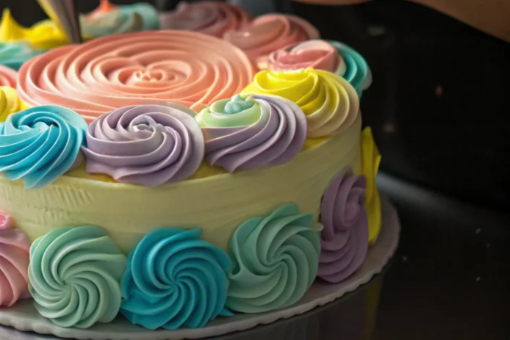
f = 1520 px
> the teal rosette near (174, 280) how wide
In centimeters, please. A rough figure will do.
about 5 centimeters
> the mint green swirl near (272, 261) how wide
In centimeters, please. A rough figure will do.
about 5 centimeters
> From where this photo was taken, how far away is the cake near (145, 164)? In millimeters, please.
about 667 millimeters
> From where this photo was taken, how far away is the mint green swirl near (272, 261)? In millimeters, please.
about 681 millimeters
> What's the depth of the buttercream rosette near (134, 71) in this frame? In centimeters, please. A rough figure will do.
about 76 centimeters
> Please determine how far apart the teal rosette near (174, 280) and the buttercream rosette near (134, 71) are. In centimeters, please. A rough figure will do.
about 13 centimeters
